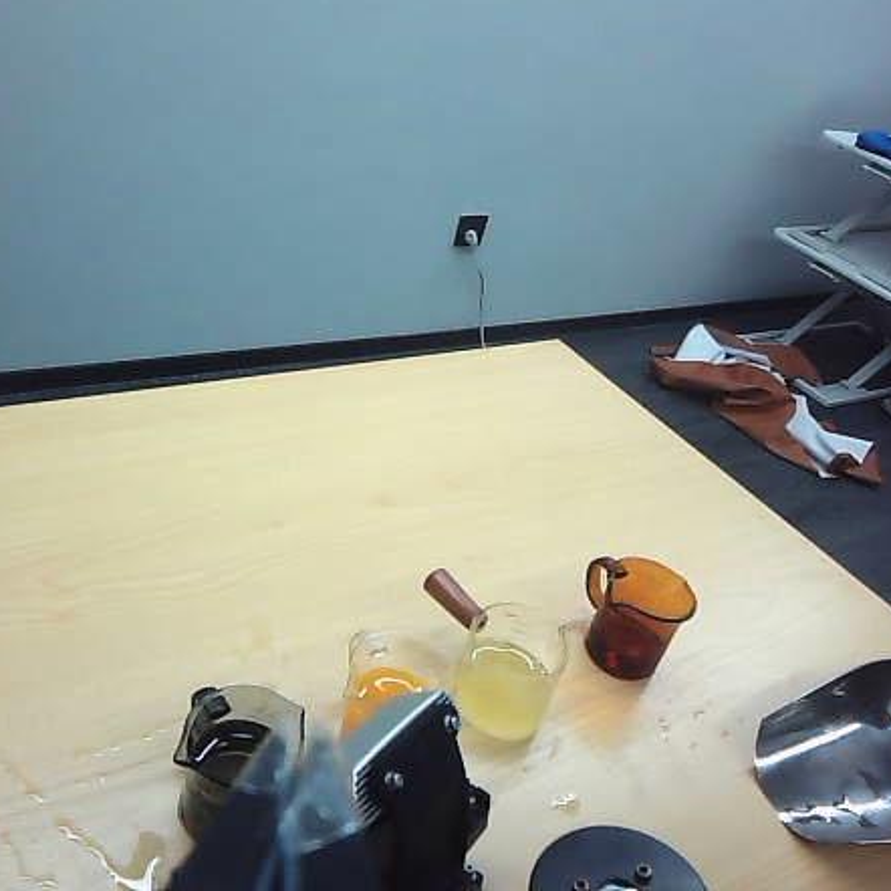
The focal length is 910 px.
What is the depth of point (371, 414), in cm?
82.2
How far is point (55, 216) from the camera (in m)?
1.84
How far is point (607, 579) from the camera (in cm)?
61.6
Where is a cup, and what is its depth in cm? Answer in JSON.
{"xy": [640, 597], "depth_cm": 61.3}
